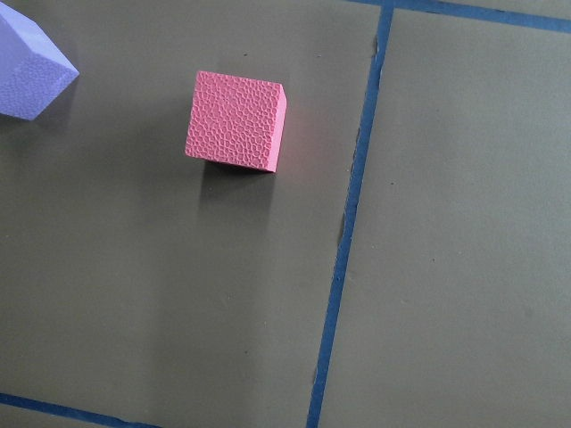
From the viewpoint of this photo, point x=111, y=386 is 368 millimeters away.
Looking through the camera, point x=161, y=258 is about 359 millimeters away.
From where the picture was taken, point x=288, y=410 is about 358 millimeters away.
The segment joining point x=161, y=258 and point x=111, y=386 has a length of 125 millimeters.
